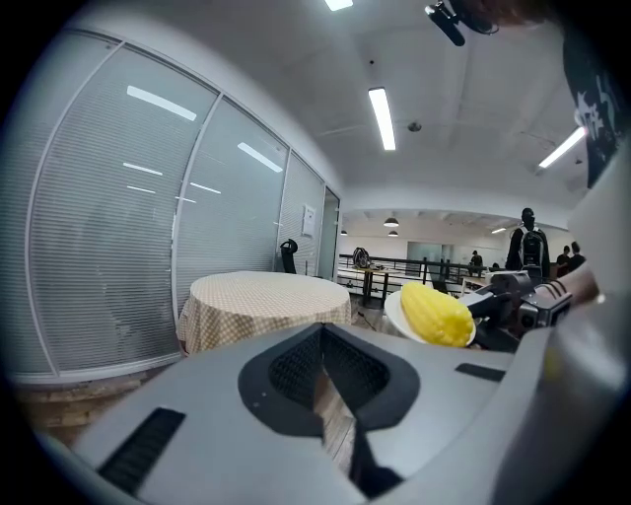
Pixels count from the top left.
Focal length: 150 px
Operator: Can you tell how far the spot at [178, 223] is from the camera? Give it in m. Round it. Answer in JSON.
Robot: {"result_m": 0.8}
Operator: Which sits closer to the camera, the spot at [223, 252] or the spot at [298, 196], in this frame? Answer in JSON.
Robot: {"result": "spot at [223, 252]"}
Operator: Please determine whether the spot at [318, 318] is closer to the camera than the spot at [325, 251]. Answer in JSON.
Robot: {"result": true}
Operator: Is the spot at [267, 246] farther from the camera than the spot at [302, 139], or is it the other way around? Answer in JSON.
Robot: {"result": "spot at [302, 139]"}
